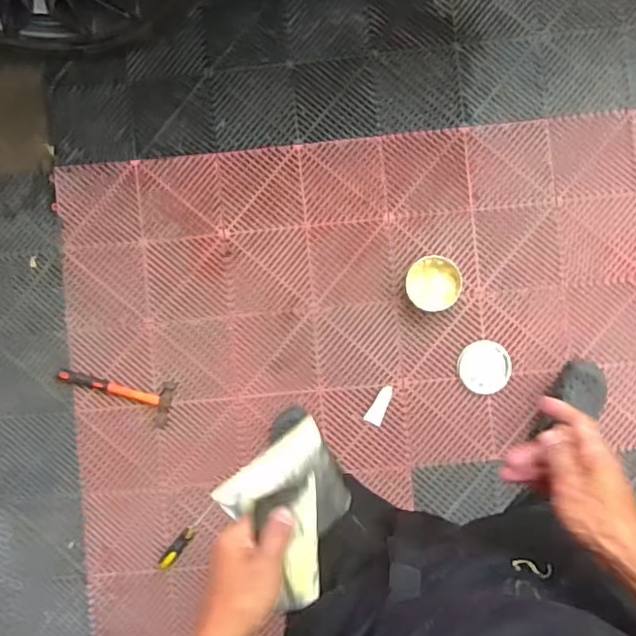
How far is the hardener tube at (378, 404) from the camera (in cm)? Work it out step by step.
Edges: (389, 385), (370, 424)
True size across the line of sight ≈ 10.4 cm
Apparent size = √((389 - 370)² + (424 - 385)²) = 43 px
Focal length ≈ 570 px
Distance from the camera = focal length · true size / apparent size = 570 · 10.4 / 43 = 137.9 cm
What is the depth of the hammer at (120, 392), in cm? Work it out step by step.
Edges: (60, 370), (168, 419)
True size across the line of sight ≈ 28.5 cm
Apparent size = √((168 - 60)² + (419 - 370)²) = 119 px
Distance from the camera = focal length · true size / apparent size = 570 · 28.5 / 119 = 136.5 cm
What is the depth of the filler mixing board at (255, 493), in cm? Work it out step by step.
Edges: (240, 468), (319, 597)
True size across the line of sight ≈ 15.7 cm
Apparent size = √((319 - 240)² + (597 - 468)²) = 151 px
Distance from the camera = focal length · true size / apparent size = 570 · 15.7 / 151 = 59.3 cm
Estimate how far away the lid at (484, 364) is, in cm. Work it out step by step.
Edges: (484, 339), (484, 395)
True size across the line of sight ≈ 13.4 cm
Apparent size = 395 - 339 = 56 px
Distance from the camera = focal length · true size / apparent size = 570 · 13.4 / 56 = 136.4 cm
